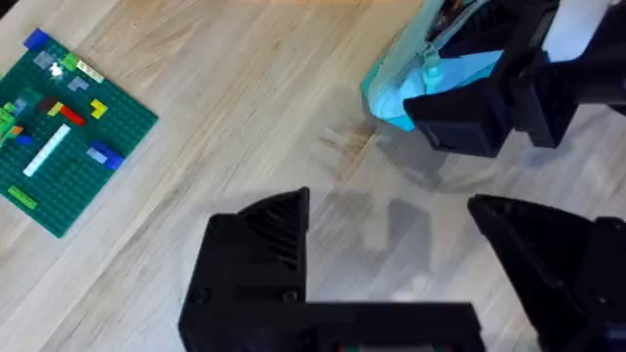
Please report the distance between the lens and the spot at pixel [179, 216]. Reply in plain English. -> The spot at pixel [179, 216] sits about 375 mm away.
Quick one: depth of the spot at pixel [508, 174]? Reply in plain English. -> The camera is 389 mm from the spot at pixel [508, 174].
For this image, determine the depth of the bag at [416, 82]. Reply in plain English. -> Depth: 322 mm.
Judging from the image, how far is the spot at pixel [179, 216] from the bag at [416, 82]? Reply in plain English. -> Looks like 270 mm.
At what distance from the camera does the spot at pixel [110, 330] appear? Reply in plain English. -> I'd estimate 360 mm.
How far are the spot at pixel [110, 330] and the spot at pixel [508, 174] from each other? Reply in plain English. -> Roughly 447 mm in a straight line.
